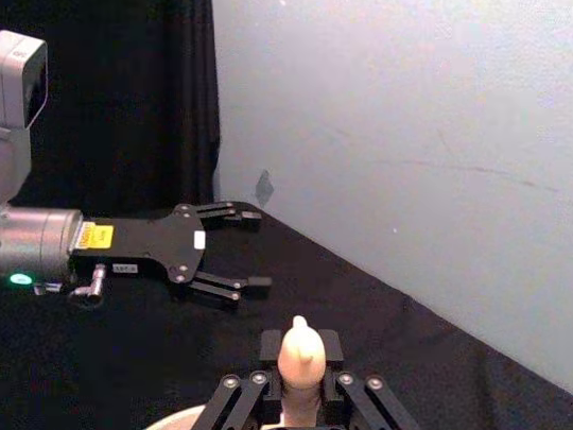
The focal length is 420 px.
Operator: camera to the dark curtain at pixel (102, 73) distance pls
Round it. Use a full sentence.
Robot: The camera is separated from the dark curtain at pixel (102, 73) by 83 centimetres.
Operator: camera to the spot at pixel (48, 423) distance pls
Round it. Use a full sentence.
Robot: The camera is separated from the spot at pixel (48, 423) by 32 centimetres.
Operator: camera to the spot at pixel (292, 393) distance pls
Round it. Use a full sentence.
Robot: The camera is separated from the spot at pixel (292, 393) by 14 centimetres.
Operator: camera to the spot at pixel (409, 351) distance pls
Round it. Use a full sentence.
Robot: The camera is separated from the spot at pixel (409, 351) by 42 centimetres.
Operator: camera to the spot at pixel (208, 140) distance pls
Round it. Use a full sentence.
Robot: The camera is separated from the spot at pixel (208, 140) by 95 centimetres.
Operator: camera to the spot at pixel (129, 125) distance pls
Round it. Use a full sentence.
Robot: The camera is separated from the spot at pixel (129, 125) by 89 centimetres.
